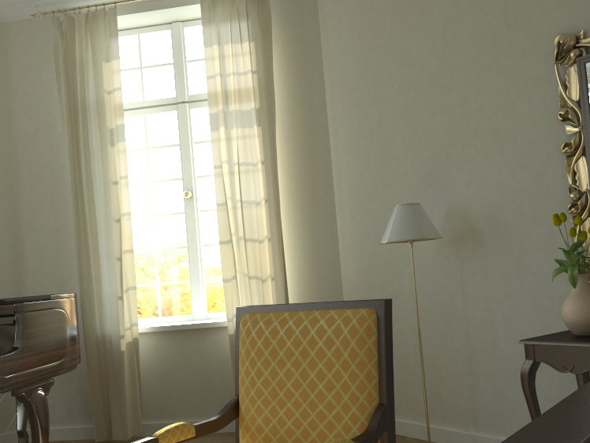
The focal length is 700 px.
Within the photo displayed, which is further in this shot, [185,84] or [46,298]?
[185,84]

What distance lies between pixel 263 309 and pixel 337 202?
290cm

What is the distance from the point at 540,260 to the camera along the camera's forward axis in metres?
3.89

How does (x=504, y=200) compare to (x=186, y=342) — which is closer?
(x=504, y=200)

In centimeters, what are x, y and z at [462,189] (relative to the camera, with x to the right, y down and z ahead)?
(104, -20, 434)

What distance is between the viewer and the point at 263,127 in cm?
535

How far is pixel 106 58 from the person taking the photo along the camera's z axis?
555 centimetres

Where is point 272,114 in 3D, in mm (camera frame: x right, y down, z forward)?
(-170, -813, 5331)

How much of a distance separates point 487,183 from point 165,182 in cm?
288

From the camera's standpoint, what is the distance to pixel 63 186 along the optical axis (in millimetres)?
5791

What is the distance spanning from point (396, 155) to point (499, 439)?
6.42 ft

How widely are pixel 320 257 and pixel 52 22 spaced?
2869mm

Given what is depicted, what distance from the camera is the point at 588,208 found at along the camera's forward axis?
11.8 ft

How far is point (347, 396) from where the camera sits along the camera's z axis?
221cm

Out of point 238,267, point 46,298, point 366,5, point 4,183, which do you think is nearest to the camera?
point 46,298

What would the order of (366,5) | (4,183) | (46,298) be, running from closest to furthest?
(46,298)
(366,5)
(4,183)

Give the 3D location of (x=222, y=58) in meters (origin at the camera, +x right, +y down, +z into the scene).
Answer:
(-0.55, -1.26, 5.42)

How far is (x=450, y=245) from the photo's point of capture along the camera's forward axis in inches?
175

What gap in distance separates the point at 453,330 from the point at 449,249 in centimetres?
51

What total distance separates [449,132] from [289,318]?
241 centimetres

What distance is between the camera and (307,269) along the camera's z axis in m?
5.40

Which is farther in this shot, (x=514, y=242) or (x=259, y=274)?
(x=259, y=274)

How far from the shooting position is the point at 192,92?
5976mm
